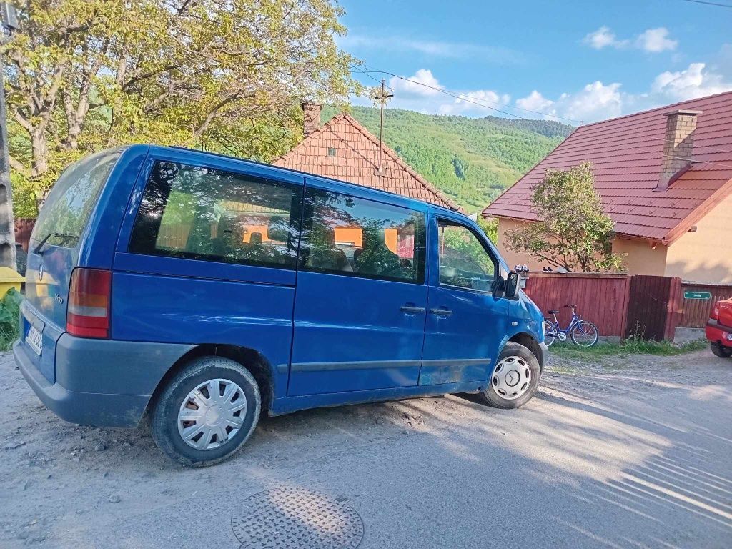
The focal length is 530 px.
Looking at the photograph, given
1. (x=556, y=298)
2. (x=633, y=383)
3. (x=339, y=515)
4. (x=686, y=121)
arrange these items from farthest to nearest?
1. (x=686, y=121)
2. (x=556, y=298)
3. (x=633, y=383)
4. (x=339, y=515)

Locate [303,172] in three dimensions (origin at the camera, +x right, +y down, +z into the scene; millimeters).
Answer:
(-498, -811, 4219)

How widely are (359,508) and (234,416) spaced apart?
1.11m

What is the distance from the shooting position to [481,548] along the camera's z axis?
121 inches

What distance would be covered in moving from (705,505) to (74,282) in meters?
4.58

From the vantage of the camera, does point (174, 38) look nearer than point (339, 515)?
No

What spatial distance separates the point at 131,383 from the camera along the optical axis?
341 centimetres

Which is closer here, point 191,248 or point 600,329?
point 191,248

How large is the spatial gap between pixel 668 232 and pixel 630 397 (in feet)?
24.3

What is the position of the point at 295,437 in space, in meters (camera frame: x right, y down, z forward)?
(-0.59, 1.36, 4.41)

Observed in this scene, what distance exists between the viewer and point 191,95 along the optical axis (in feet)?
54.4

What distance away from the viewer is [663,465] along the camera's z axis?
14.7 feet

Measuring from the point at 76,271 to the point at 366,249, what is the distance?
2.12 metres

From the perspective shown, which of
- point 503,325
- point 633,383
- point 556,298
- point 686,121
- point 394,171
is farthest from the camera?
point 394,171

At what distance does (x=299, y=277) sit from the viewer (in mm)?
3990

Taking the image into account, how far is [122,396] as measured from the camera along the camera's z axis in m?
3.41

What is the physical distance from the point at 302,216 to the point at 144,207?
1.13m

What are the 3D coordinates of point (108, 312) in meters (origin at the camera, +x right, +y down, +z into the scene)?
(-1.59, 0.24, 3.27)

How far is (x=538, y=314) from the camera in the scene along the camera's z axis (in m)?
5.75

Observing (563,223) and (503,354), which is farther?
(563,223)

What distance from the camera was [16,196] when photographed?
20359 millimetres

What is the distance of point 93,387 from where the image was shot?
332cm

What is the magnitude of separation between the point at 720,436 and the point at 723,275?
1004 cm
